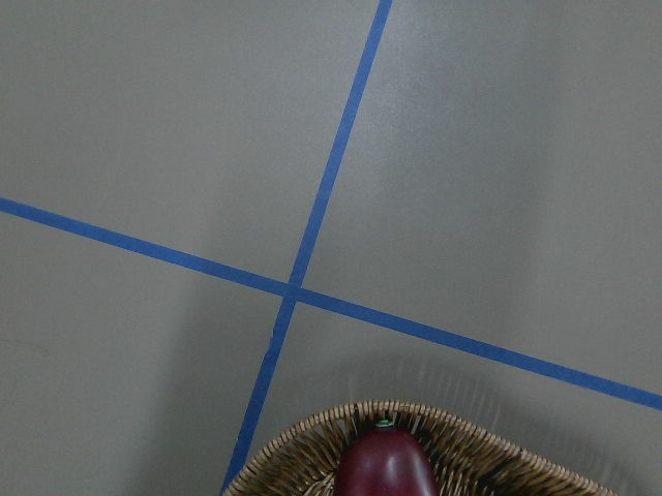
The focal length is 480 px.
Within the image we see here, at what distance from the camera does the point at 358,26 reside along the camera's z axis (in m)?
0.39

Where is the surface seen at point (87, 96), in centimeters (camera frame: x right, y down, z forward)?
(-19.3, -11.9, 37.8)

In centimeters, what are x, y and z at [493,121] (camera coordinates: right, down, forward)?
(12.7, -9.8, 37.2)

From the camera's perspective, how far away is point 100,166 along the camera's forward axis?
368 mm

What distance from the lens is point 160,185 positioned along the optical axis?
0.36 meters

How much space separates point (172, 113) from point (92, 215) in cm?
10.0

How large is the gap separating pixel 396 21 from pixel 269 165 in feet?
0.52

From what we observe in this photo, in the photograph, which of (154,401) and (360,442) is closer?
(360,442)

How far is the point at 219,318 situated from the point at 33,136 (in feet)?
0.68

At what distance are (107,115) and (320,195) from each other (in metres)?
0.18

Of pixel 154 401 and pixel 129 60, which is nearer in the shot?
pixel 154 401

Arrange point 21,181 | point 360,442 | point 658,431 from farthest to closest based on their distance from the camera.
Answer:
point 21,181
point 658,431
point 360,442

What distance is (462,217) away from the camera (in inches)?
14.16

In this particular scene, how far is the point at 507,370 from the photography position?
0.34 meters

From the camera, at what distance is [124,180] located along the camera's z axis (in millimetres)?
366

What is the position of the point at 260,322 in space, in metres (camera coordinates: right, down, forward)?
(-0.052, 0.056, 0.347)

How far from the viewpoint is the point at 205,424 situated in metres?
0.34

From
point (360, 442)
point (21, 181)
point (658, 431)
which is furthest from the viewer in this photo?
point (21, 181)

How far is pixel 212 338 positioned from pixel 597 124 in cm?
33.6

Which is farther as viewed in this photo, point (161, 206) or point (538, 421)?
point (161, 206)

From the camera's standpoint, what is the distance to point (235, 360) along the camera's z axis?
0.34 metres

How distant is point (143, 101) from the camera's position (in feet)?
1.24

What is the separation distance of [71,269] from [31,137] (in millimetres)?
111
